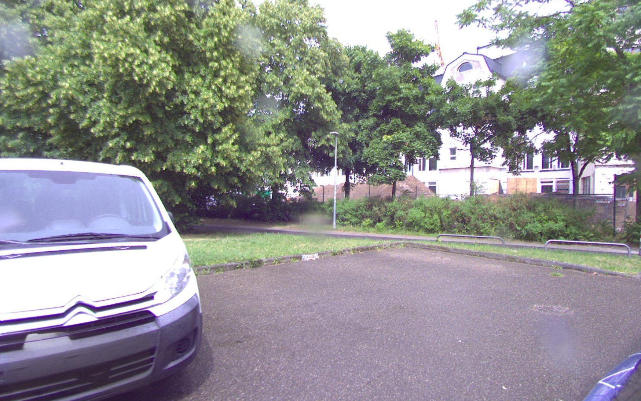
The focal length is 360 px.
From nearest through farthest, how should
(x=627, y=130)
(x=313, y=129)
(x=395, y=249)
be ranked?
(x=395, y=249) < (x=627, y=130) < (x=313, y=129)

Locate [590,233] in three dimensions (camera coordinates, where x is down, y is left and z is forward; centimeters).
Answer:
(118, -1016, 1374)

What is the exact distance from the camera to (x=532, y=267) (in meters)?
8.21

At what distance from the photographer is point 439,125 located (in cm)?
1775

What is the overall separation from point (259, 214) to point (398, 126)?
1006 cm

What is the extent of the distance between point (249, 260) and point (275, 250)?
5.23 feet

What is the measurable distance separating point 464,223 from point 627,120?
6.34 m

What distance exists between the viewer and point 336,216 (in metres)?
17.6

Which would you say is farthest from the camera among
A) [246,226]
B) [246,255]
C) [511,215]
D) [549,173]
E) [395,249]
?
[549,173]

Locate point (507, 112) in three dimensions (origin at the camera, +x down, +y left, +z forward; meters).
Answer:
(-3.89, -8.52, 16.68)

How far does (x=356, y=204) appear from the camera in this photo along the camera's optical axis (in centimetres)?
1865

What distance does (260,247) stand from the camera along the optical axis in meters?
10.2

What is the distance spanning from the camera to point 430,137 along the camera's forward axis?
1716 centimetres

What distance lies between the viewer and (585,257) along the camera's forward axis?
8.80 m

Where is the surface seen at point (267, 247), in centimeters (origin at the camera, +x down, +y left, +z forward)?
(126, 147, 1006)

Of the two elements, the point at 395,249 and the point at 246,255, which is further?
the point at 395,249

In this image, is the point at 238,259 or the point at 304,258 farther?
the point at 304,258

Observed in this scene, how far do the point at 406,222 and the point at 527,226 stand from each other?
5.02 metres

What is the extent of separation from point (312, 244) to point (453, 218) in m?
7.90

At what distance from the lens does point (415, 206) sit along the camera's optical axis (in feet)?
56.8

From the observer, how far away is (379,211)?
18022 mm

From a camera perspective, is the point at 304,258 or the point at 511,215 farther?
the point at 511,215

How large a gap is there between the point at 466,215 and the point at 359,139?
272 inches
